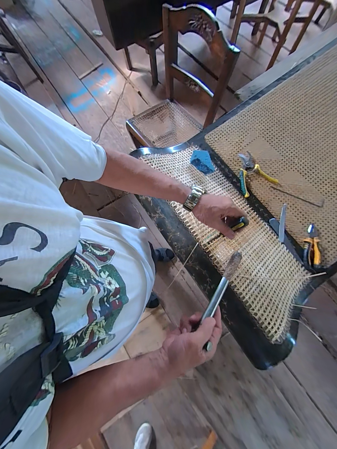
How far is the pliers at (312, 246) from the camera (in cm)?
55.6
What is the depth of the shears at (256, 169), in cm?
63.1
